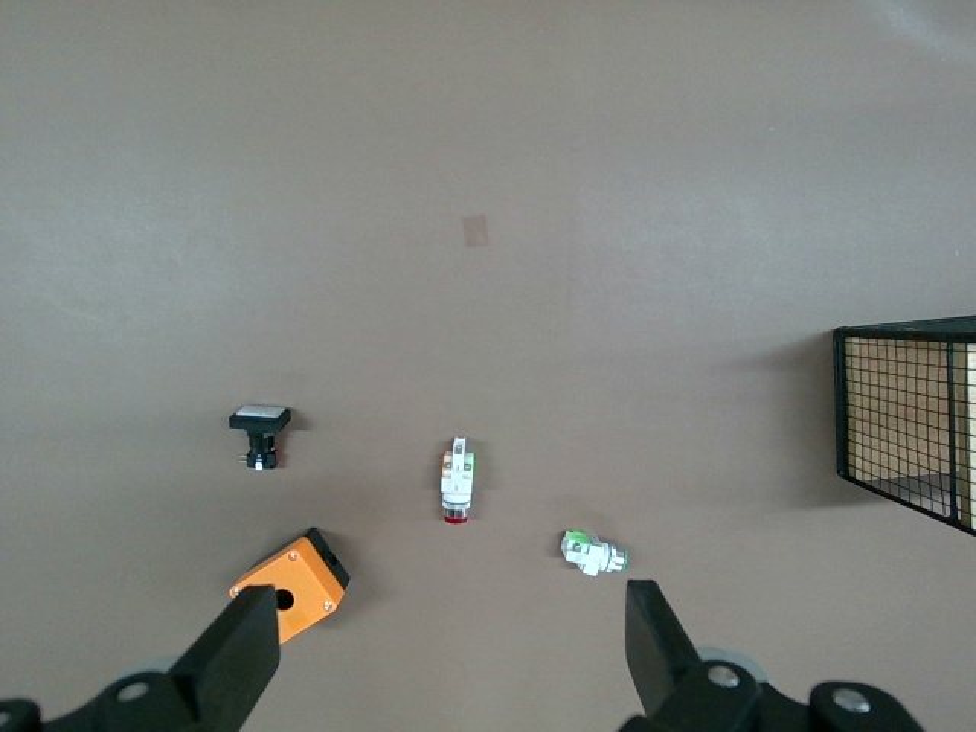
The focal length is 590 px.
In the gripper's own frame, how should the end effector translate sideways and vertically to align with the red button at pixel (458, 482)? To line the gripper up with the red button at pixel (458, 482) in its own frame, it should move 0.024 meters to the left and 0.081 meters down.
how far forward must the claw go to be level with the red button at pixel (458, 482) The red button at pixel (458, 482) is 0.406 meters ahead.
